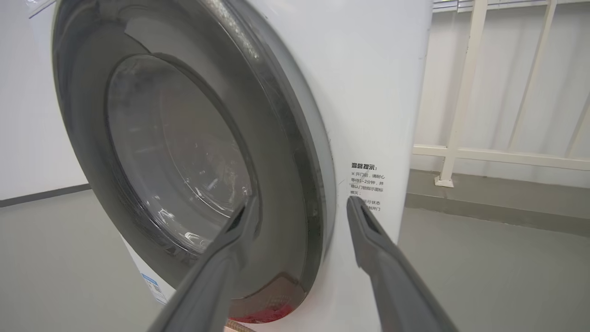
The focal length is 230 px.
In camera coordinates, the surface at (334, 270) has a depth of 272 millimetres.
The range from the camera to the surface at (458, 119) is 925 millimetres.
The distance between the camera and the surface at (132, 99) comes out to 327 millimetres.
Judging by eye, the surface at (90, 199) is 1406 millimetres from the camera.
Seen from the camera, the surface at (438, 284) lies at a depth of 659 millimetres.
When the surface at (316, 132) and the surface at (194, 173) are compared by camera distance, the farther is the surface at (194, 173).
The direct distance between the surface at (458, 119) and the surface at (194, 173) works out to 1038 millimetres.
